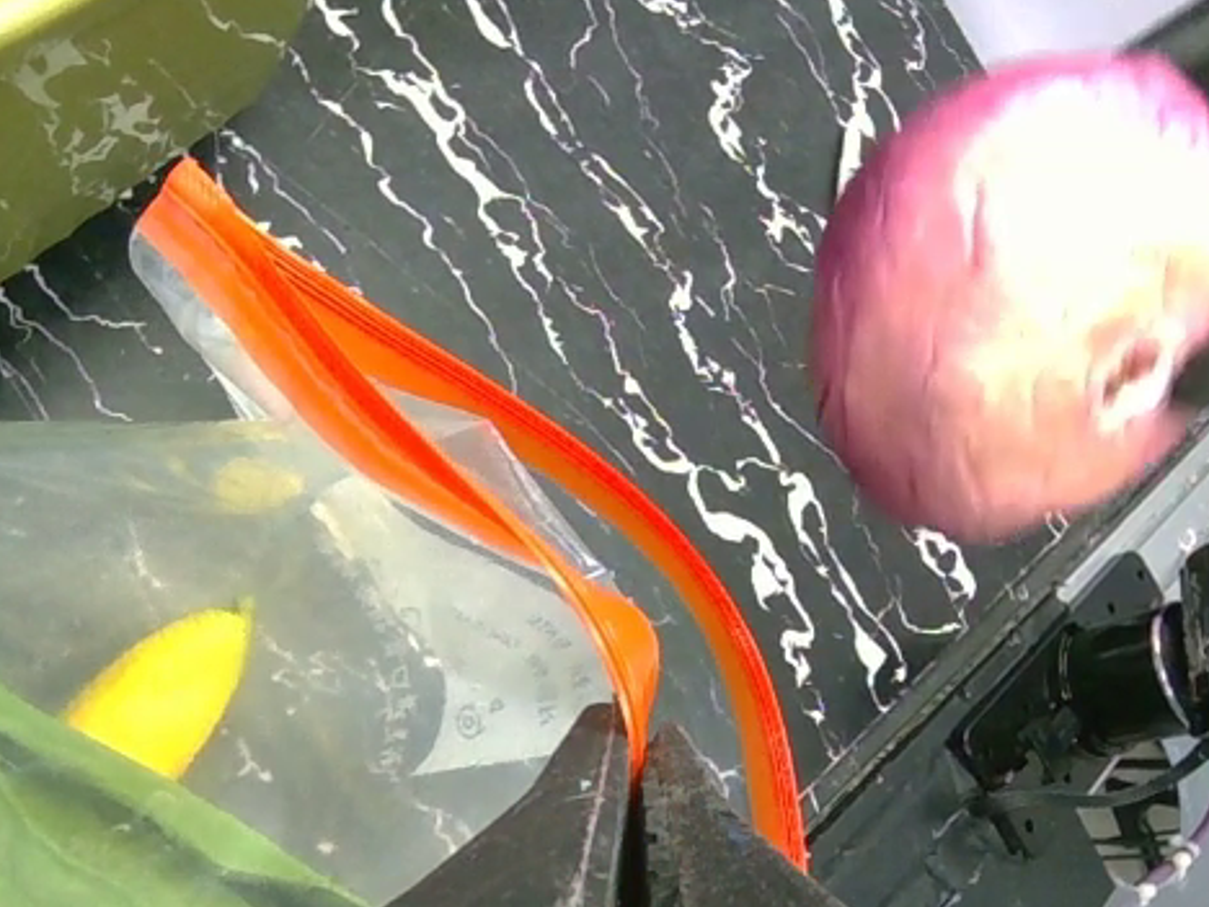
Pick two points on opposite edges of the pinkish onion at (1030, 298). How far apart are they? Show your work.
True size ≈ 6.3 cm
Opposite edges: (948, 94), (1109, 492)
Size in pixels = √((1109 − 948)² + (492 − 94)²) = 429 px
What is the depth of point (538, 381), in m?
0.43
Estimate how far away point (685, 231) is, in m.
0.50
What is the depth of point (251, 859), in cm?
32.5
